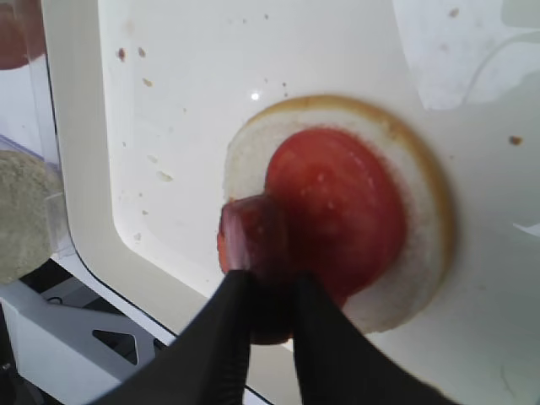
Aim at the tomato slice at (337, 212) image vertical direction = up
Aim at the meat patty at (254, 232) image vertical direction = up
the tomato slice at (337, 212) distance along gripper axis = 2.3cm
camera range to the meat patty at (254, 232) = 11.4cm
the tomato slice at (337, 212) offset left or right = right by 2.2cm
